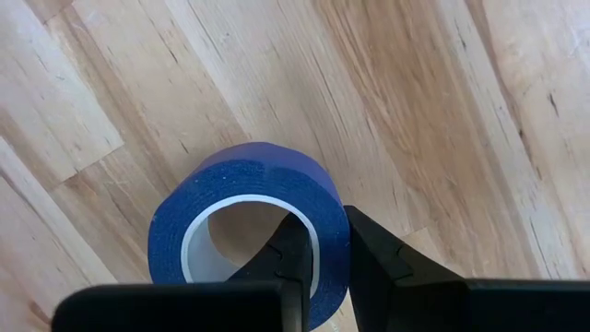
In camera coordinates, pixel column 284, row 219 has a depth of 3.6 inches.
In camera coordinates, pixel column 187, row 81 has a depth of 4.4 inches.
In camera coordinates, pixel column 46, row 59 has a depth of 4.4 inches.
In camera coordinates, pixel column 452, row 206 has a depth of 4.6 inches.
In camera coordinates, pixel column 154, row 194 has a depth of 4.8 inches.
